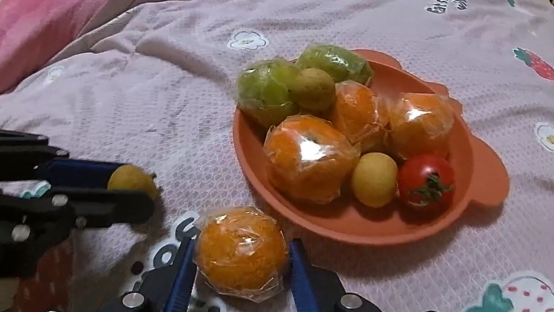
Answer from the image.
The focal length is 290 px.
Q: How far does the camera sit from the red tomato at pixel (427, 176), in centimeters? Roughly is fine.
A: 10 centimeters
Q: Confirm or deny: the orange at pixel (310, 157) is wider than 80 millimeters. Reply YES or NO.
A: NO
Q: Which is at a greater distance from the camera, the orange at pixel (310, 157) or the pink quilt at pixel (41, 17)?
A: The pink quilt
